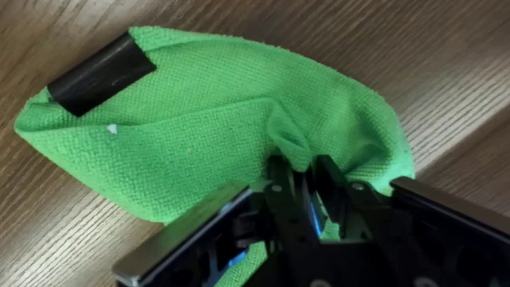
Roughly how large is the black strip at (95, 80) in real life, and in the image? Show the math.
True size: about 5.0 cm
Edge pixels: (60, 104), (141, 50)
Apparent size = sqrt((141 - 60)^2 + (104 - 50)^2) = 97 px
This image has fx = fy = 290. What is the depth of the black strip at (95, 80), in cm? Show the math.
Distance from the camera = focal length * true size / apparent size = 290 * 5.0 / 97 = 14.9 cm
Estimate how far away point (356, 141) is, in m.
0.167
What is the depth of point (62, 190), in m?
0.197
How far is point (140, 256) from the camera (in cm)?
8.9
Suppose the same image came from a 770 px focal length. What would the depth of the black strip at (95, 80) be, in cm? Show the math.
Distance from the camera = focal length * true size / apparent size = 770 * 5.0 / 97 = 39.7 cm
